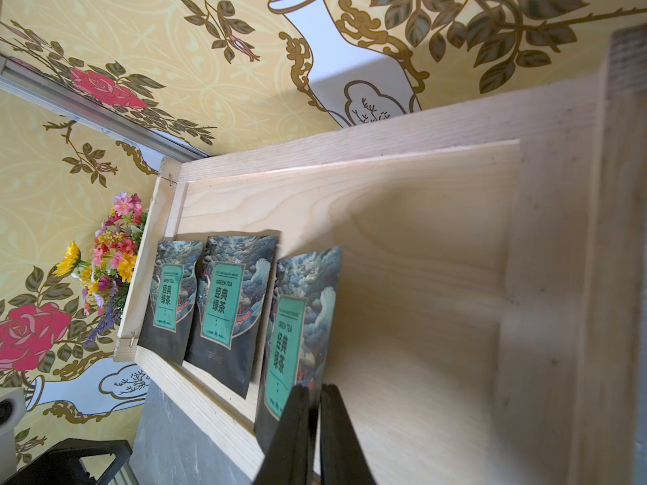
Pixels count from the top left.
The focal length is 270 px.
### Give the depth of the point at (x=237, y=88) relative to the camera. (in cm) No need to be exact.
Around 40 cm.

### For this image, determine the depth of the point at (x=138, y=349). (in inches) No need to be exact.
Around 9 in.

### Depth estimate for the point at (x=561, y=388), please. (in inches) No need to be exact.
Around 3 in.

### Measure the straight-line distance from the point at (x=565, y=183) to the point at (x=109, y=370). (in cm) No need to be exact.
Around 83 cm.

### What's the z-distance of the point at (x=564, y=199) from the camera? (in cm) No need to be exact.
Around 9 cm.

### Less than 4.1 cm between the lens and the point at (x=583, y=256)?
No.

